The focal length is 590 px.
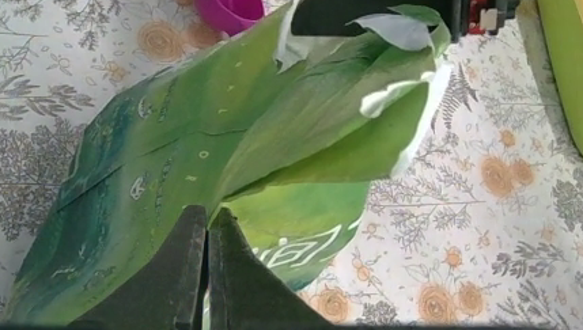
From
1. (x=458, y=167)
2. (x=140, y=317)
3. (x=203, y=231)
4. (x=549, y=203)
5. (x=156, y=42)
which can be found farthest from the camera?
(x=549, y=203)

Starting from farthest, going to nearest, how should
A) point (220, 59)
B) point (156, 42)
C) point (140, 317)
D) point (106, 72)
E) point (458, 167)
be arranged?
point (458, 167) → point (156, 42) → point (106, 72) → point (220, 59) → point (140, 317)

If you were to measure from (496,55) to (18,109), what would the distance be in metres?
0.534

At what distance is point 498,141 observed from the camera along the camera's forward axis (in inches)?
25.38

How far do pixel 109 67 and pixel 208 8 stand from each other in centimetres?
9.5

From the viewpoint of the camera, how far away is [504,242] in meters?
0.594

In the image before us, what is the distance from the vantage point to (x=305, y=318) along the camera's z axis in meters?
0.082

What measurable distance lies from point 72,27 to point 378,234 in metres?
0.307

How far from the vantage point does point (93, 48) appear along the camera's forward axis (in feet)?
1.445

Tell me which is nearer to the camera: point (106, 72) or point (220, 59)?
point (220, 59)

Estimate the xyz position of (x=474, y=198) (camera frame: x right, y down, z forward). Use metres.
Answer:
(0.176, 0.032, 0.595)

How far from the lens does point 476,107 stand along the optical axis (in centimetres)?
64.8

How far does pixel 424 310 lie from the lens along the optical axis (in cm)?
51.4

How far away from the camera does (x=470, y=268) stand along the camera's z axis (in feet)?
1.835

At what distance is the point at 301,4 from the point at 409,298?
0.307m

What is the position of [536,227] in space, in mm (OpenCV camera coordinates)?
(244, 62, 625)

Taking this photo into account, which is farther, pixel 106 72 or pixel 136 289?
pixel 106 72

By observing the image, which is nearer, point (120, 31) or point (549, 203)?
point (120, 31)

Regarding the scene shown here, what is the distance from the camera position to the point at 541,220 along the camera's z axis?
63.4cm

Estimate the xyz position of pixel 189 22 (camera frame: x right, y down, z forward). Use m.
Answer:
(-0.089, -0.124, 0.497)

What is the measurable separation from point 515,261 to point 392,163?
50.4cm

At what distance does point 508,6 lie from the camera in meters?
0.258

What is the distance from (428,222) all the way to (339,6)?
31.5 centimetres
